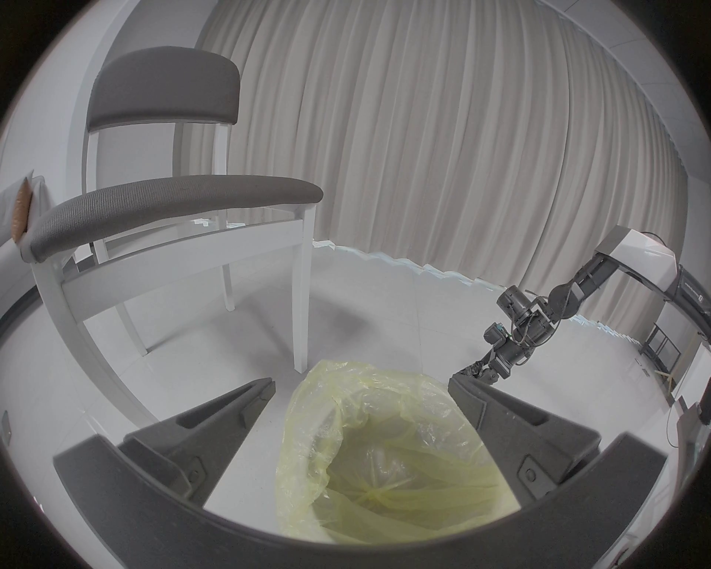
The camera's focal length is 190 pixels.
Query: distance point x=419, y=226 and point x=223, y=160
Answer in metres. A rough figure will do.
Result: 1.15 m
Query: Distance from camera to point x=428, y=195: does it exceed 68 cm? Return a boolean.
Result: true
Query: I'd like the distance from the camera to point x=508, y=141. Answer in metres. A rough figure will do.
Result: 0.84 m
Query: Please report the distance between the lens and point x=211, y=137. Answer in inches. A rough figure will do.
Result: 47 in
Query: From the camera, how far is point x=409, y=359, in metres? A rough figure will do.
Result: 0.59 m
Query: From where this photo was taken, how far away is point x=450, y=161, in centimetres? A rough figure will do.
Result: 99 cm
